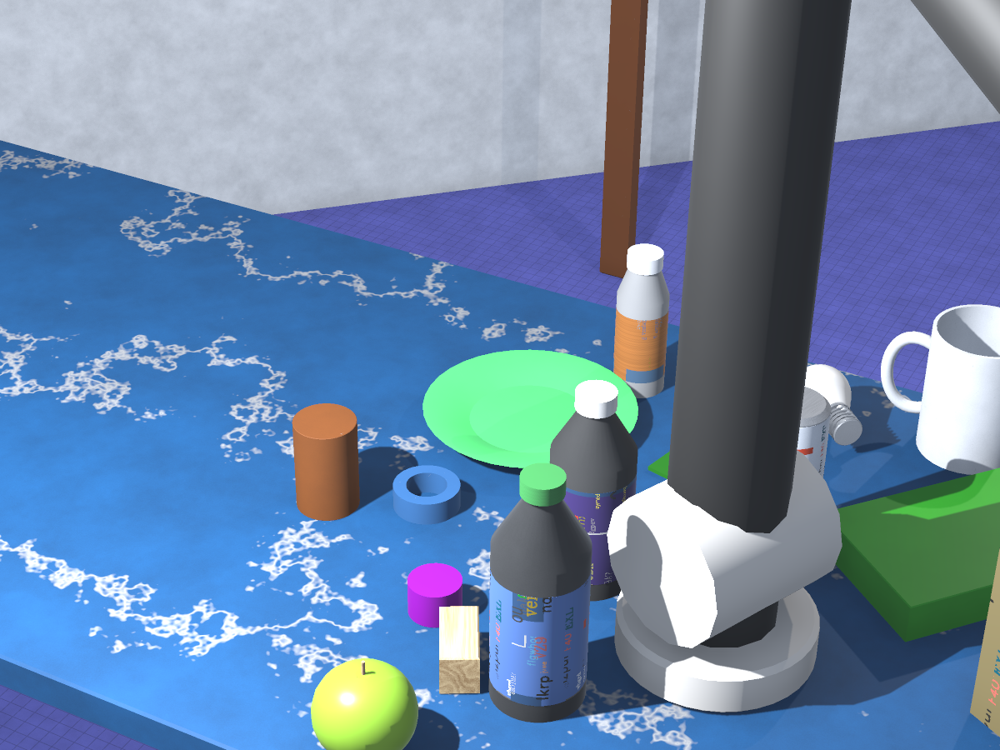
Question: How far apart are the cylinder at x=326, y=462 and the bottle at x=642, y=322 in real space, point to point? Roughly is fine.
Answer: 0.3 metres

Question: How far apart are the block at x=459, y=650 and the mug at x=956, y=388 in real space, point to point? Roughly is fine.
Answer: 0.5 metres

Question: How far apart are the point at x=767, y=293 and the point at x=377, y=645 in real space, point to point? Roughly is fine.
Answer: 0.4 metres

